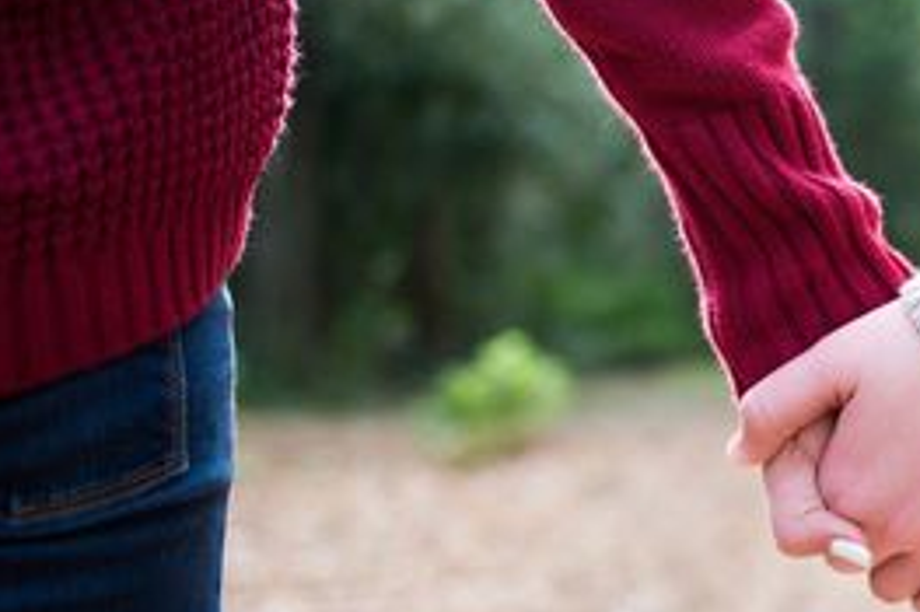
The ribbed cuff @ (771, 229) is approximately 9.9 centimetres in width.
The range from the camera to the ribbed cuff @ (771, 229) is 116.8 centimetres.
